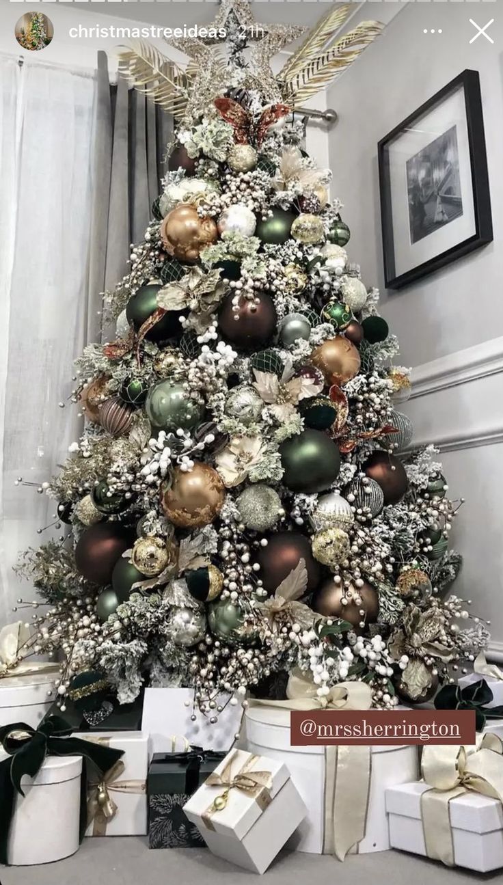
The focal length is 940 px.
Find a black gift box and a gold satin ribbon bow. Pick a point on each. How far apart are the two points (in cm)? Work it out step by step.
Black gift box: pixel (175, 795), depth ≈ 172.9 cm
Gold satin ribbon bow: pixel (337, 761), depth ≈ 170.7 cm
Offset across the image ≈ 30.5 cm
Depth offset = 172.9 - 170.7 = 2.2 cm
Total distance = √(offset across the image² + depth offset²) = √(30.5² + 2.2²) = 30.6 cm
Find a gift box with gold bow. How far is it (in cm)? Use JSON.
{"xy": [246, 810], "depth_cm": 160.1}
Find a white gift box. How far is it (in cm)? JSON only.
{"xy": [313, 777], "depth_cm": 171.3}
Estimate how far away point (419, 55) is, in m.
2.877
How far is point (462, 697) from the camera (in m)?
1.916
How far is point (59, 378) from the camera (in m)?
2.940
